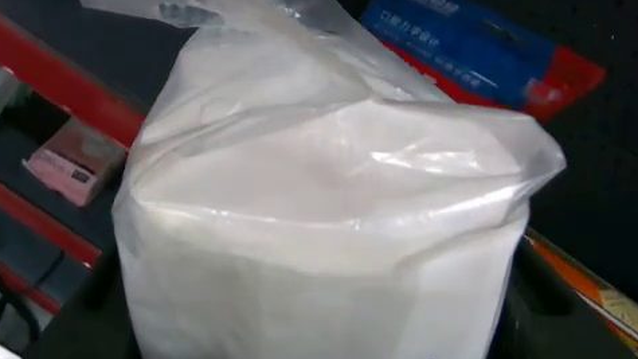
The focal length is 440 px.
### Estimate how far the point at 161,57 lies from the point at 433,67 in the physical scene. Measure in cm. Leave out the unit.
23.8

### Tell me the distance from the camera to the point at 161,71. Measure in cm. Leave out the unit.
38.5

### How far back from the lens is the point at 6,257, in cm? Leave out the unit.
94.8

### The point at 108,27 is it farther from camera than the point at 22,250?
no

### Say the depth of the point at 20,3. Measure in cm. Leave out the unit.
36.4

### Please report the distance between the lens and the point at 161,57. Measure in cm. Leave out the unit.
39.0

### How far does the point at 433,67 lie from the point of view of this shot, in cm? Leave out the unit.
29.5

